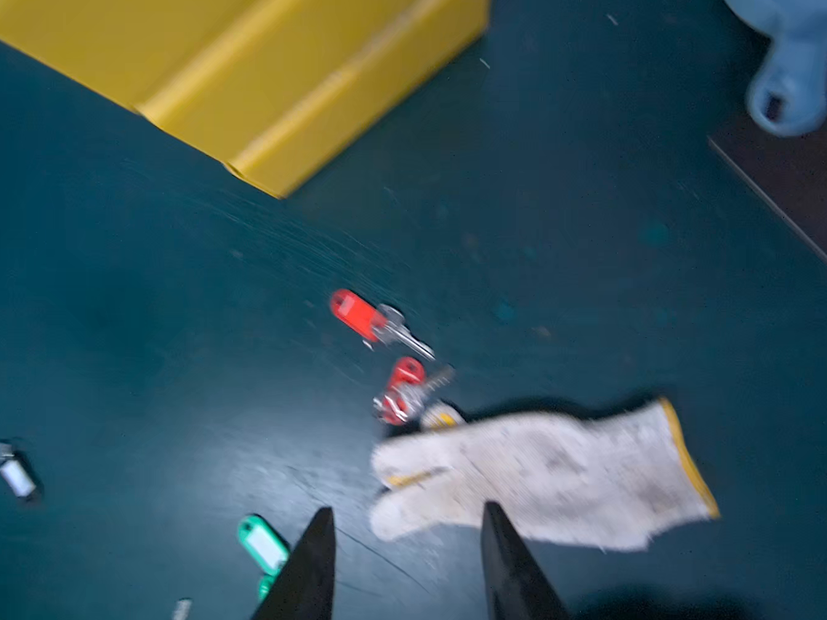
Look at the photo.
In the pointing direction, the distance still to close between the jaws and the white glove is 150mm.
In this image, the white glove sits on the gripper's right.
